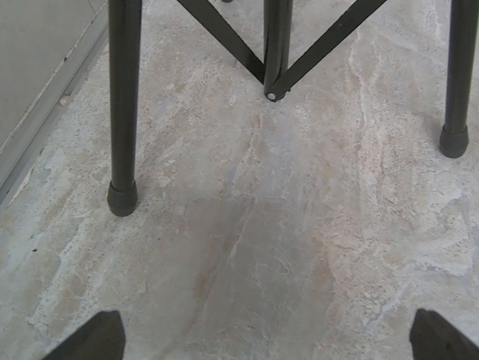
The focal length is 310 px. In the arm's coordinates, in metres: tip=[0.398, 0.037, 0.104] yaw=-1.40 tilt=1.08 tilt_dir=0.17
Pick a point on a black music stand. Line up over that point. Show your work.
Black music stand: at (123, 43)
Spot straight below the gripper: (271, 339)
Error right in the picture ≈ -0.069 m
Error up in the picture ≈ 0.103 m
Picture right, in the arm's axes = (cos(yaw), sin(yaw)) = (cos(-1.40), sin(-1.40)) = (0.170, -0.985)
Picture up, in the arm's axes = (-sin(yaw), cos(yaw)) = (0.985, 0.170)
Move = error right × picture right + error up × picture up = -0.069 × (0.170, -0.985) + 0.103 × (0.985, 0.170) = (0.090, 0.085) m
Goal = tip + move = (0.398, 0.037) + (0.090, 0.085) = (0.488, 0.122) m
Length of the move = √(0.090² + 0.085²) = 0.124 m
Lined up to begin with (within 0.02 m)? 0.124 ≥ 0.02, so no
